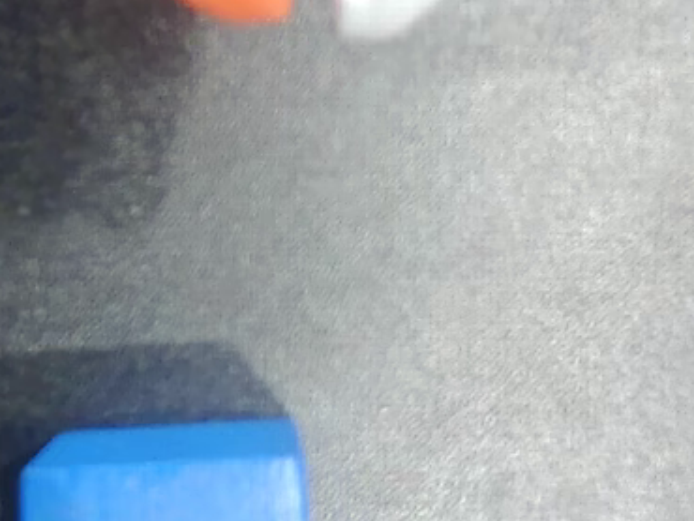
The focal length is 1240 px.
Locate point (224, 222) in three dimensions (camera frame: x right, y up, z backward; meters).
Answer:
(-0.016, 0.005, -0.164)

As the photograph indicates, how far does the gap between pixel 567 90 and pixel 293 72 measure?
0.124 ft

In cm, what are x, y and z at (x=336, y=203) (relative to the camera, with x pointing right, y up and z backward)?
(-0.1, 0.8, -16.6)

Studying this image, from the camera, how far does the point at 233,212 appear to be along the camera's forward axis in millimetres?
164

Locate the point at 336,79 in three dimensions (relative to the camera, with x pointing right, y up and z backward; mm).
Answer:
(-1, 24, -165)

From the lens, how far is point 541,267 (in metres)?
0.17

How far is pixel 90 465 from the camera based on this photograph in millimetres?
144

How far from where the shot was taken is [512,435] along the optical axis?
0.17 m

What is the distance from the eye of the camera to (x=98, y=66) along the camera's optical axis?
0.16 metres

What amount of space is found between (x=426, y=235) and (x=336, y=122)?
0.064 feet

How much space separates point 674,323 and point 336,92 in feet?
0.19

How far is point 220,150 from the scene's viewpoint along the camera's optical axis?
163mm

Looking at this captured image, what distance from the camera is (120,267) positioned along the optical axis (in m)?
0.16

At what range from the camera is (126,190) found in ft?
0.53

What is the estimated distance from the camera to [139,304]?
0.536ft

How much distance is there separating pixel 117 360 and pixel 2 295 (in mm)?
17

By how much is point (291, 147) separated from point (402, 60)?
1.9 centimetres

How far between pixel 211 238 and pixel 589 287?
53mm
